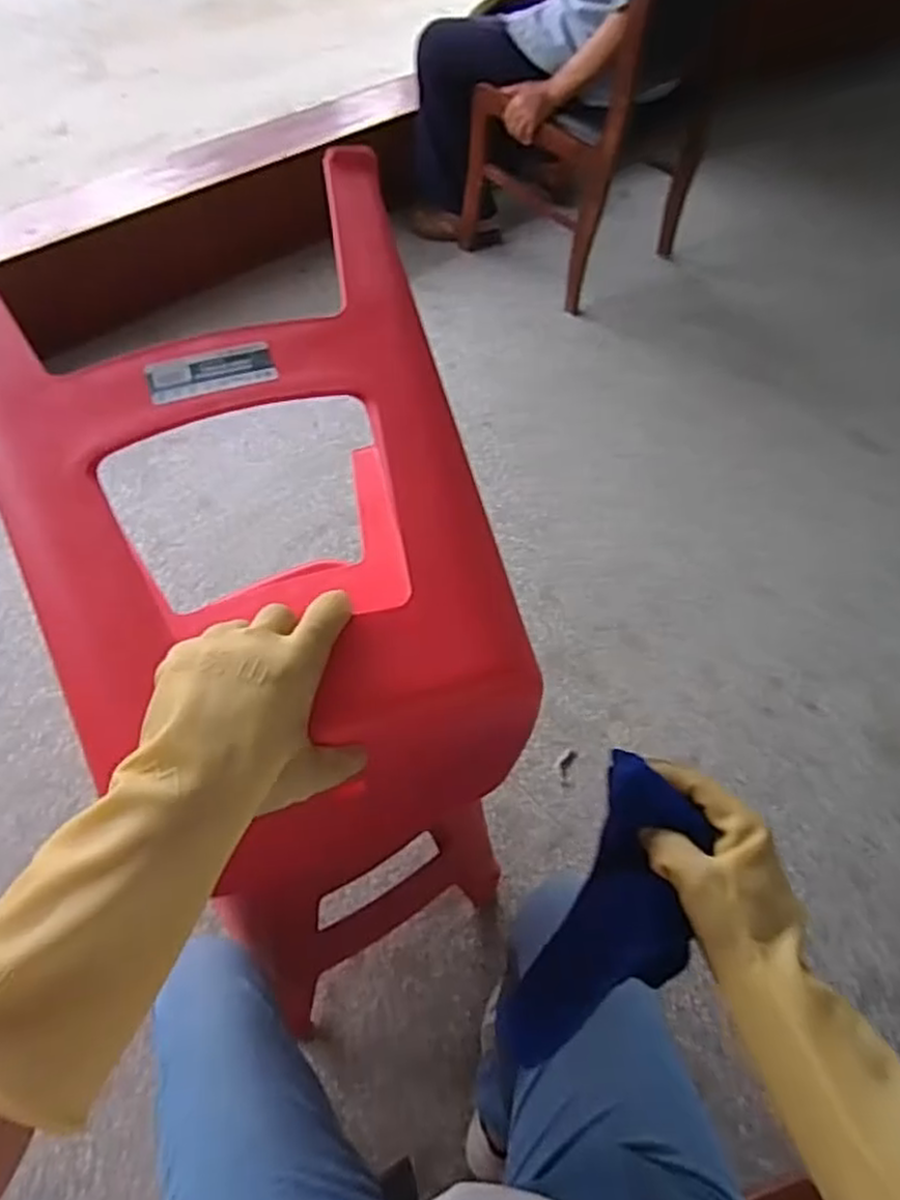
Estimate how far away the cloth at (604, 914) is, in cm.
51.0
